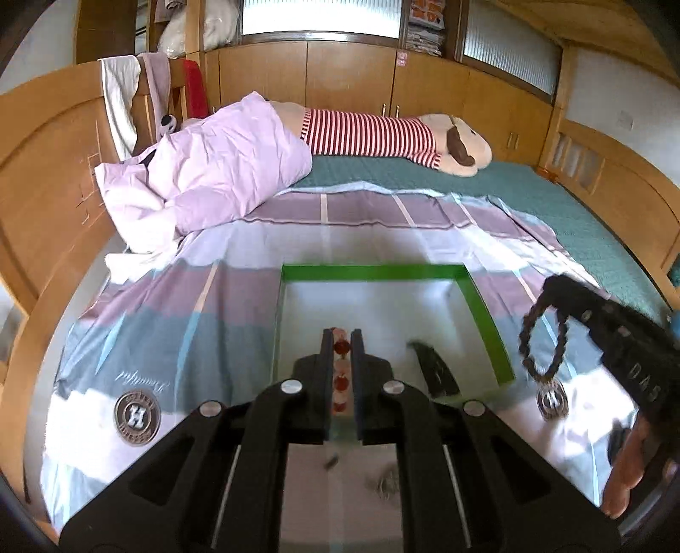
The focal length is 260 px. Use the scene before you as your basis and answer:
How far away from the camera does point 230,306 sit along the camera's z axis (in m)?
0.390

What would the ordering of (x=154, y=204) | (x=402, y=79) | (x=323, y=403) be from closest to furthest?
1. (x=323, y=403)
2. (x=154, y=204)
3. (x=402, y=79)

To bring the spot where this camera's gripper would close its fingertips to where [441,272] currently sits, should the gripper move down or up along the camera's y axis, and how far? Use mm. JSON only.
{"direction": "up", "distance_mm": 32}

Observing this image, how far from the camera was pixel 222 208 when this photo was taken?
1.698 ft

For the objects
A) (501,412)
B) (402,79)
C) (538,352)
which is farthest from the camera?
(402,79)

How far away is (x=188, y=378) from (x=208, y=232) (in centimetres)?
33.2

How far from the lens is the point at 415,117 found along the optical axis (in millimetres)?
988

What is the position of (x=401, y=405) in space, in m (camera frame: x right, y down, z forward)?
(0.018, 0.039, 0.068)

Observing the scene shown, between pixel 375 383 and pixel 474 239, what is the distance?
57.6 centimetres

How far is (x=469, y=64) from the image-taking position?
890 mm

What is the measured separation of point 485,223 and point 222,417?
2.417 ft

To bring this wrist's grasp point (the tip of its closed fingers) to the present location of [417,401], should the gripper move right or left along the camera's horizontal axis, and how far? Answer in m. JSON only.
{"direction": "right", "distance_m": 0.024}

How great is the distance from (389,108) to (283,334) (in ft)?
3.684

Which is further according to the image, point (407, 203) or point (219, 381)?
point (407, 203)

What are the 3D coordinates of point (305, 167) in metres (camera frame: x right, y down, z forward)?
(-0.097, -0.289, 0.693)

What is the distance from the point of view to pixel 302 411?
2.80 inches

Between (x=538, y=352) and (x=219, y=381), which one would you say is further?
(x=538, y=352)

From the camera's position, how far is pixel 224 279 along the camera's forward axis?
16.68 inches

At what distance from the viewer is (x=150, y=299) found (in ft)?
1.163

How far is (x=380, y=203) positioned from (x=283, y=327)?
425mm

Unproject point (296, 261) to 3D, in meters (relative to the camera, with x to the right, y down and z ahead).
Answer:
(-0.080, -0.017, 0.480)

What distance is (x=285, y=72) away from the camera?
872 millimetres

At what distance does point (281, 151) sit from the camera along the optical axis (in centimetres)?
62.0

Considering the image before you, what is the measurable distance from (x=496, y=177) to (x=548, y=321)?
81.7cm

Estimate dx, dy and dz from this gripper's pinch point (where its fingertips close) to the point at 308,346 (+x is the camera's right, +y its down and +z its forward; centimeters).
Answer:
(-4.3, 7.0, 21.9)

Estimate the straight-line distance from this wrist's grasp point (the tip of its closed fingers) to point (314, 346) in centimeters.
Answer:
23.4
